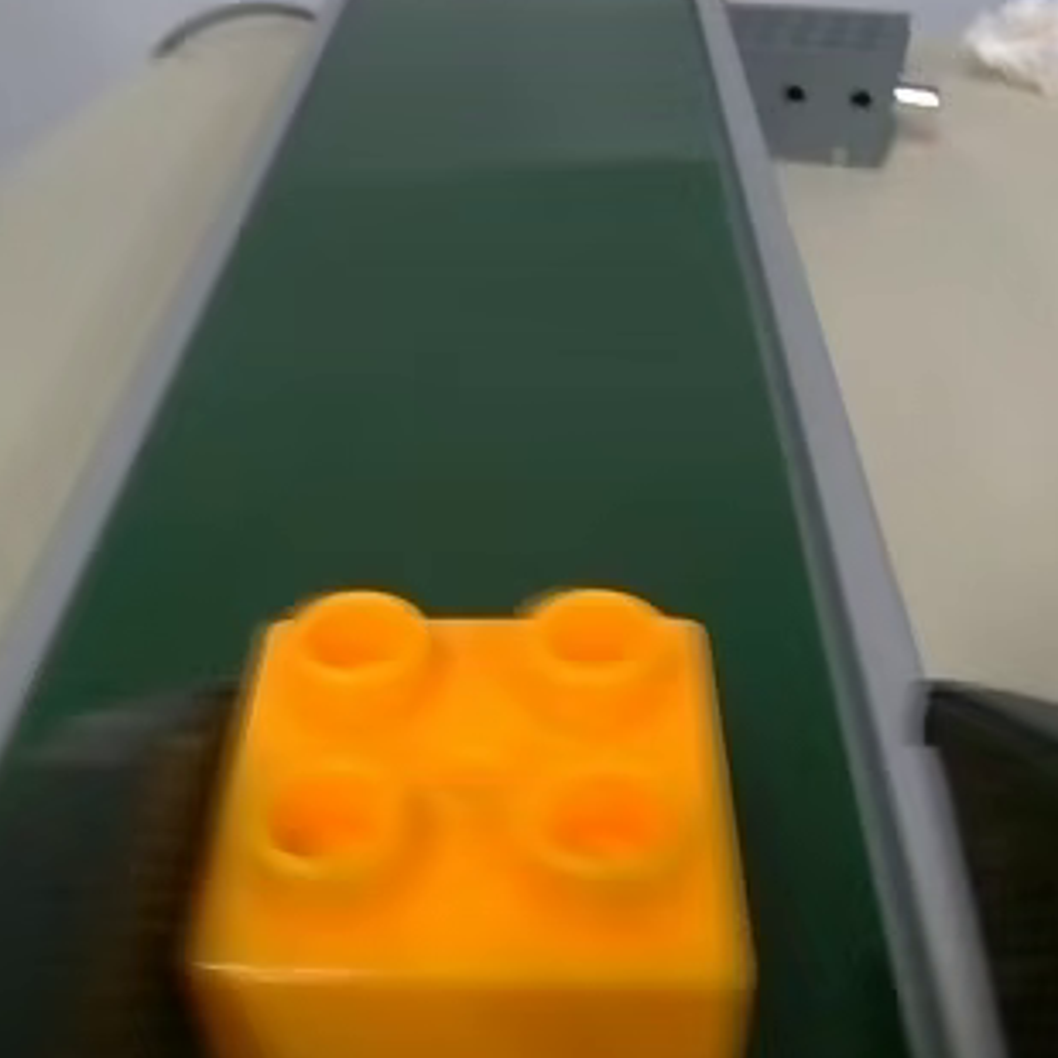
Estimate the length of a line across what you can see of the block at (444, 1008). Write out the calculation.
Real span: about 3.2 cm
Edges: (200, 1008), (748, 1008)
Apparent span = 748 - 200 = 548 px
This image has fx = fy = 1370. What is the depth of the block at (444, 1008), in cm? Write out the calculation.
Distance from the camera = focal length * real span / apparent span = 1370 * 3.2 / 548 = 8.0 cm
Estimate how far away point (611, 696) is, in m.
0.089
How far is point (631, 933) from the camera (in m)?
0.077
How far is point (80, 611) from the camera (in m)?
0.138
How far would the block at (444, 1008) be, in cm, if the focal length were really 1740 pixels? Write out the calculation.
Distance from the camera = focal length * real span / apparent span = 1740 * 3.2 / 548 = 10.2 cm
